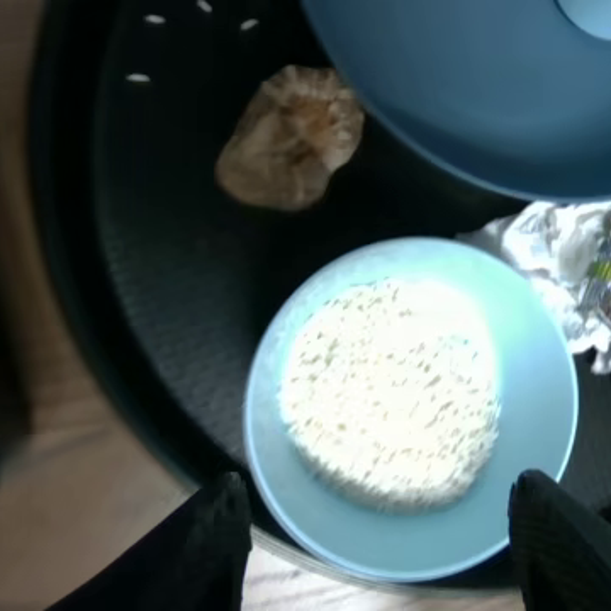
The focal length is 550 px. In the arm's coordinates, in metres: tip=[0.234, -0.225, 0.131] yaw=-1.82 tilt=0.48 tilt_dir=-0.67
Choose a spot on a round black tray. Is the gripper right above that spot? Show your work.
Round black tray: at (179, 265)
Where the gripper would land: (311, 383)
Offset right in the image ≈ -0.052 m
Offset up in the image ≈ 0.047 m
Image right, in the arm's axes = (cos(yaw), sin(yaw)) = (cos(-1.82), sin(-1.82)) = (-0.247, -0.969)
Image up, in the arm's axes = (-sin(yaw), cos(yaw)) = (0.969, -0.247)
Move = offset right * image right + offset up * image up = -0.052 * (-0.247, -0.969) + 0.047 * (0.969, -0.247) = (0.058, 0.039) m
New position = tip + move = (0.234, -0.225) + (0.058, 0.039) = (0.292, -0.186) m
Distance to move = sqrt(0.058^2 + 0.039^2) = 0.070 m
Lined up (within 0.02 m)? 0.070 >= 0.02, so no
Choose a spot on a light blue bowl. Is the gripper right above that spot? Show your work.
Light blue bowl: at (386, 545)
Where the gripper would land: (311, 383)
Offset right in the image ≈ 0.025 m
Offset up in the image ≈ -0.058 m
Image right, in the arm's axes = (cos(yaw), sin(yaw)) = (cos(-1.82), sin(-1.82)) = (-0.247, -0.969)
Image up, in the arm's axes = (-sin(yaw), cos(yaw)) = (0.969, -0.247)
Move = offset right * image right + offset up * image up = 0.025 * (-0.247, -0.969) + (-0.058) * (0.969, -0.247) = (-0.062, -0.010) m
New position = tip + move = (0.234, -0.225) + (-0.062, -0.010) = (0.172, -0.235) m
Distance to move = sqrt((-0.062)^2 + (-0.010)^2) = 0.063 m
Lined up (within 0.02 m)? 0.063 >= 0.02, so no
